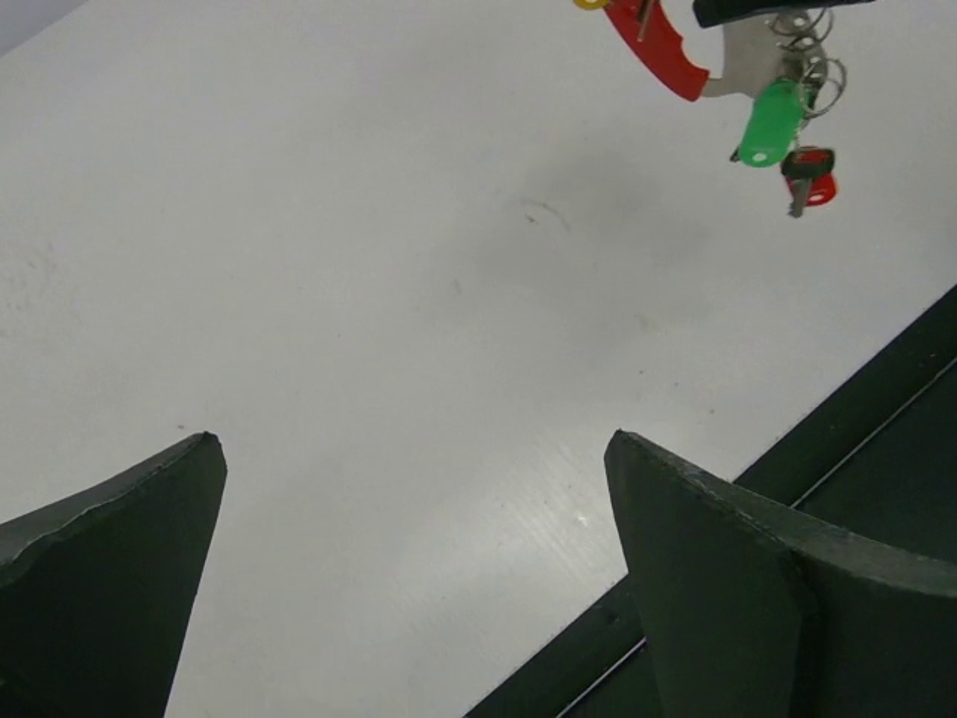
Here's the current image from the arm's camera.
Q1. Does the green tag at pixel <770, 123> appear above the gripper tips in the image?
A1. Yes.

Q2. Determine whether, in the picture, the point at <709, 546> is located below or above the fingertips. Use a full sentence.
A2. In the picture, the point at <709, 546> is below the fingertips.

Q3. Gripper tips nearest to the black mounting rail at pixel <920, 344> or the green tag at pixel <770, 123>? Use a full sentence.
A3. If you compare the black mounting rail at pixel <920, 344> and the green tag at pixel <770, 123>, the one nearest the gripper jaws is the green tag.

